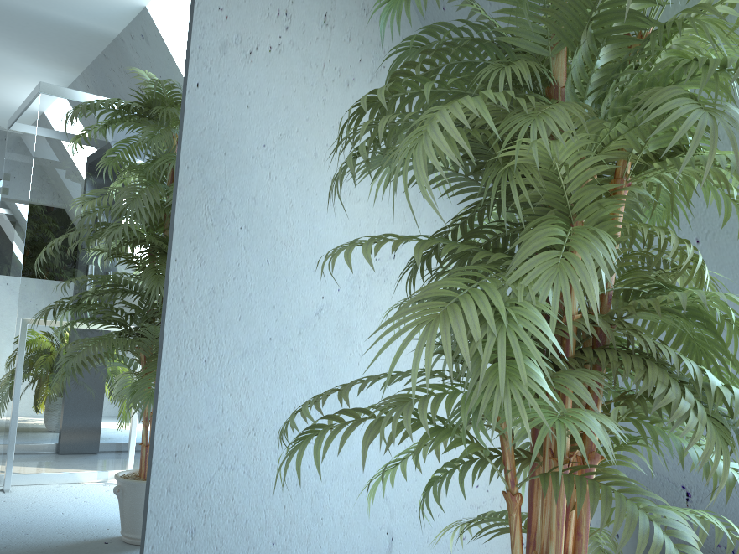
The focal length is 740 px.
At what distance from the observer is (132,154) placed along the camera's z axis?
1983mm

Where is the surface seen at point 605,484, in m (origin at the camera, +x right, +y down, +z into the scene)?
(0.37, 0.33, 1.17)

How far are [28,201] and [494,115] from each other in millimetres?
1216

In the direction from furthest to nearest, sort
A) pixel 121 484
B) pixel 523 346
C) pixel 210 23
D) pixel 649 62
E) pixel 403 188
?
pixel 403 188 > pixel 210 23 > pixel 121 484 > pixel 649 62 > pixel 523 346

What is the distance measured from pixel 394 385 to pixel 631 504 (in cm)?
135

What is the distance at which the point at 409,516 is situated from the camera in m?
2.44

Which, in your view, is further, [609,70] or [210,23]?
[210,23]

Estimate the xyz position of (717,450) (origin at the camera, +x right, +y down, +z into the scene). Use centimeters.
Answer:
(51, 26, 109)

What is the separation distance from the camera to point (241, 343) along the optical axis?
2122mm

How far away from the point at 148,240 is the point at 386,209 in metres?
0.78

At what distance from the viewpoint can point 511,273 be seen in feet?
3.59

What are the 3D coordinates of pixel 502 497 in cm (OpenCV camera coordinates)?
(48, 80, 268)

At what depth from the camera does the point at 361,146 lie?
4.58 feet

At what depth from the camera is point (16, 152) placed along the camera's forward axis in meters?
1.82

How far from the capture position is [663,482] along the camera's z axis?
9.34ft

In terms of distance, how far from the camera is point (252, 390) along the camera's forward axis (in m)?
2.14

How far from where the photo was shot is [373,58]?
2419 millimetres

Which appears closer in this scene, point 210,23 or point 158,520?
point 158,520

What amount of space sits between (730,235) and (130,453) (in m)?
1.75

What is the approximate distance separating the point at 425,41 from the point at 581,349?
29.2 inches

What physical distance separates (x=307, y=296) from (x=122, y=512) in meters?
0.79

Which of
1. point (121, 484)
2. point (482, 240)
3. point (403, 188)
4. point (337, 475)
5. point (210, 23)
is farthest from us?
point (403, 188)

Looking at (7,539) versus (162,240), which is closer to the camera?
(7,539)
